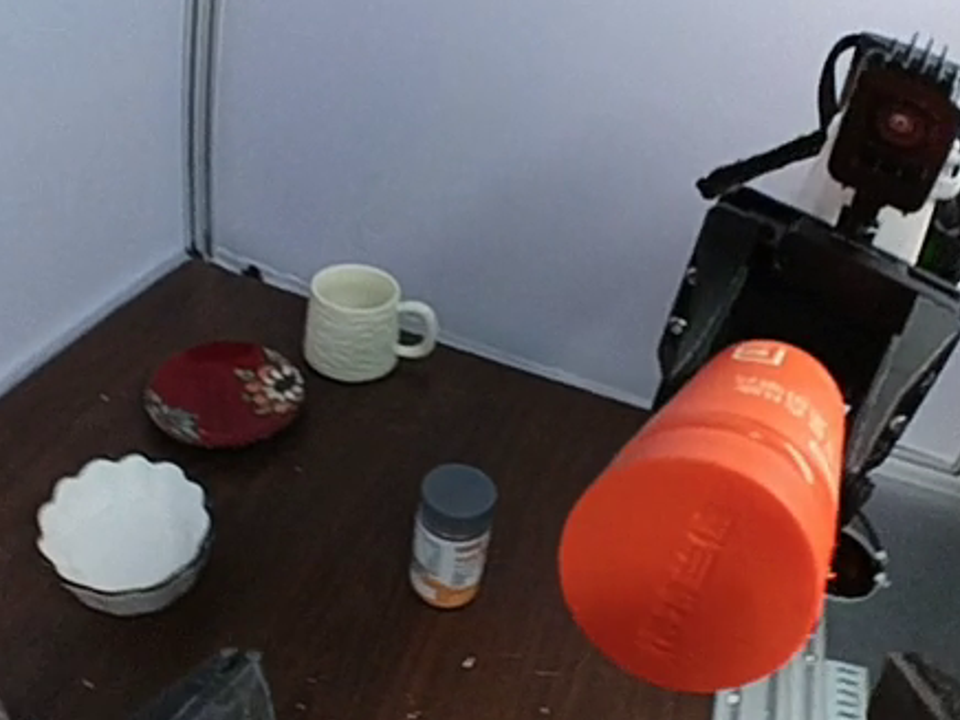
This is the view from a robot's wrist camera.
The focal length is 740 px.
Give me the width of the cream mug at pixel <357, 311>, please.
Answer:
approximately 13.2 cm
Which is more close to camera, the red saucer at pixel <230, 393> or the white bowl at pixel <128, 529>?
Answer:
the white bowl
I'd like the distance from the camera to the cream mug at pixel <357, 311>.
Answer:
approximately 68.9 cm
